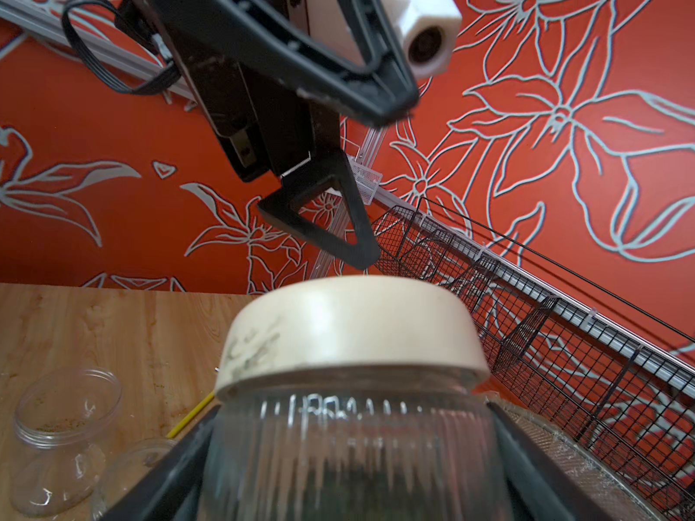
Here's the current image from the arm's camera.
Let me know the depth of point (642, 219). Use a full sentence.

The distance between the lens and point (642, 219) is 41.0 cm.

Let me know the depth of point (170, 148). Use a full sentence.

The distance between the lens and point (170, 148) is 62.4 cm.

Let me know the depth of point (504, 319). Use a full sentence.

The distance between the lens and point (504, 319) is 54.5 cm.

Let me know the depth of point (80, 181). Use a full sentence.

The distance between the lens and point (80, 181) is 57.5 cm.

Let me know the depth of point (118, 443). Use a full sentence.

The distance between the lens and point (118, 443) is 40.6 cm.

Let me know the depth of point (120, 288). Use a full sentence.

The distance between the lens and point (120, 288) is 65.4 cm.

